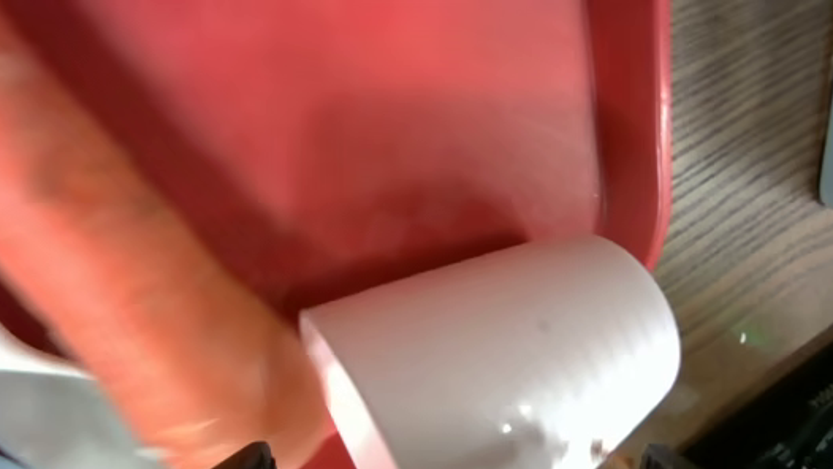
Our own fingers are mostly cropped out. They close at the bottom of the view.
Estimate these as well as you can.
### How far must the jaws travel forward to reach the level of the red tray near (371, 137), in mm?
around 60 mm

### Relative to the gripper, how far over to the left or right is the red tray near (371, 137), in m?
0.022 m left

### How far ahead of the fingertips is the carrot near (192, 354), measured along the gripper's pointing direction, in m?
around 0.015 m

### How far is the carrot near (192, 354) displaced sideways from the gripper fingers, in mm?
53 mm left

